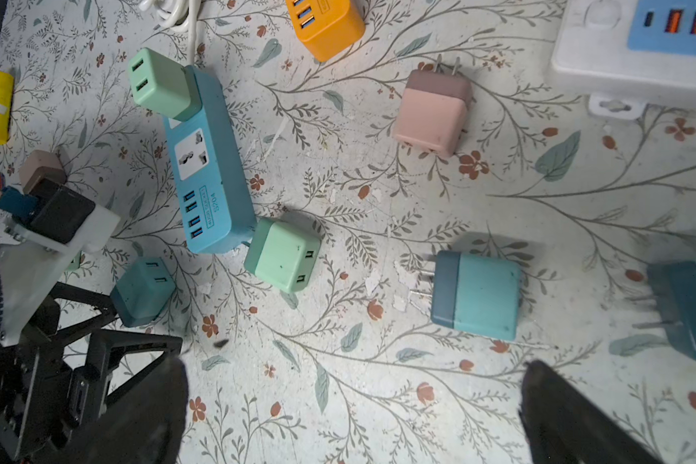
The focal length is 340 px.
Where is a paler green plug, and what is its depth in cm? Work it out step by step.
Position in the image: (282, 255)
Endpoints: (249, 246), (313, 266)
Apparent size = √((313 - 249)² + (266 - 246)²) = 67 px
Real size ≈ 5.1 cm
Distance = focal length × real size / apparent size = 340 × 5.1 / 67 = 25.9 cm
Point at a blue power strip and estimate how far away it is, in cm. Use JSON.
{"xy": [209, 164], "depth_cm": 28.1}
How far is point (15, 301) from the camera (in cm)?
21.0
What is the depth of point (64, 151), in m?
0.422
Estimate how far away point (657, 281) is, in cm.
16.9
